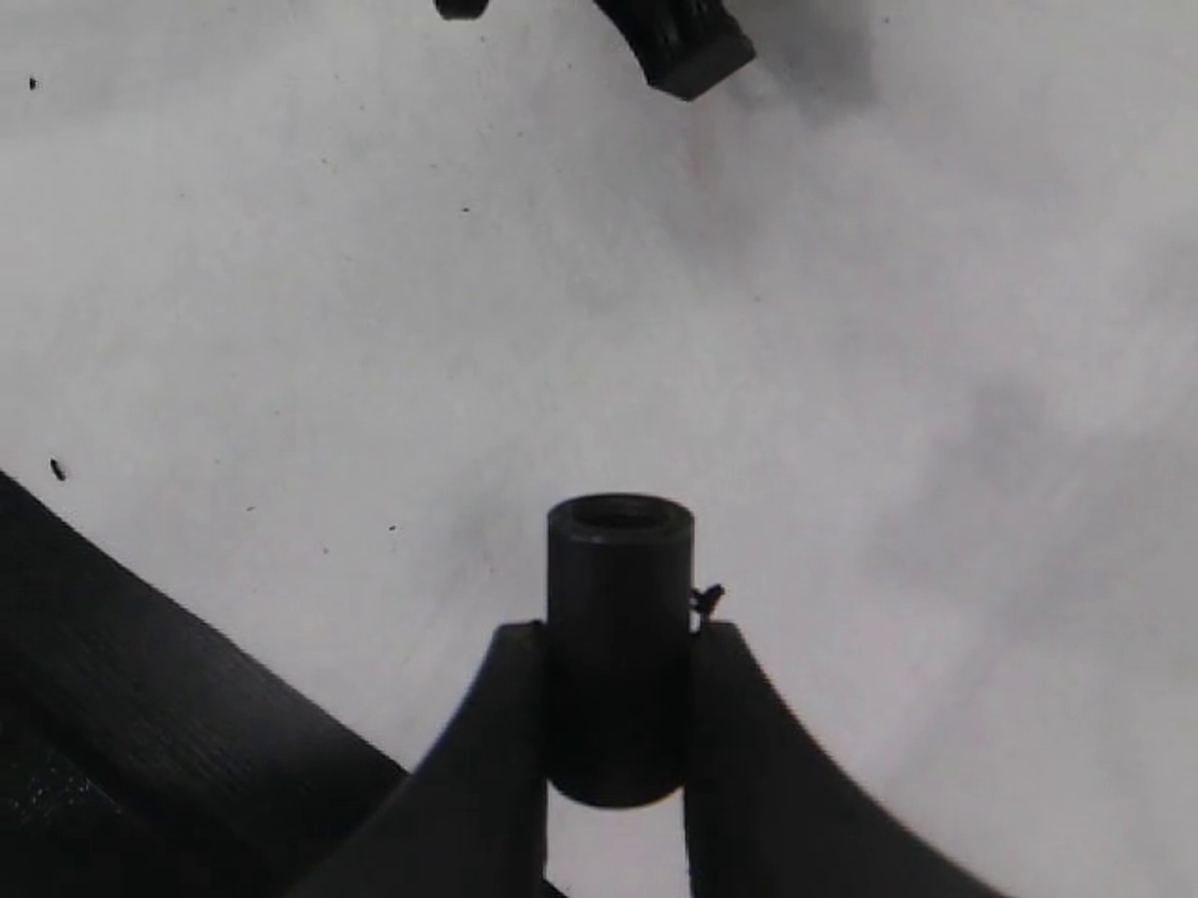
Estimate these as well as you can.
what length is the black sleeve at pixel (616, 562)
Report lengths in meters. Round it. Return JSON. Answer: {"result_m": 0.04}
